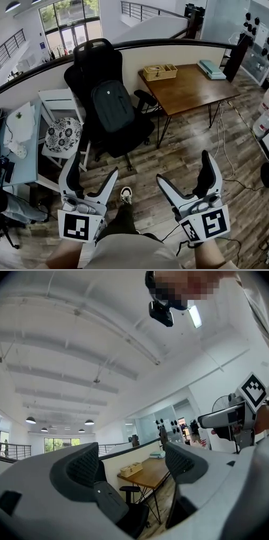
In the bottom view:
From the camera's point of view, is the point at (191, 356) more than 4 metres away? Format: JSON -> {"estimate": false}
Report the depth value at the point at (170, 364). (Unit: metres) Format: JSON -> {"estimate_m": 2.46}
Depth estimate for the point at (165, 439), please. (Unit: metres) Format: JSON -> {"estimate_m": 2.29}
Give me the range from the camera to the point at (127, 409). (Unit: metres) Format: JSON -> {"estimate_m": 3.83}
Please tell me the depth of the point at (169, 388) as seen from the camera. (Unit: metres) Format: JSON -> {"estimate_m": 2.44}
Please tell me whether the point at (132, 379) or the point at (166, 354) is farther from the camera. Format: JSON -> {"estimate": "point at (132, 379)"}
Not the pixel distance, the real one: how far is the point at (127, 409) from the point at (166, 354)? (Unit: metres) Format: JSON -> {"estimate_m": 2.84}
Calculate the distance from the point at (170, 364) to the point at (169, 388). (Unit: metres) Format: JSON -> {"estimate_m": 0.89}
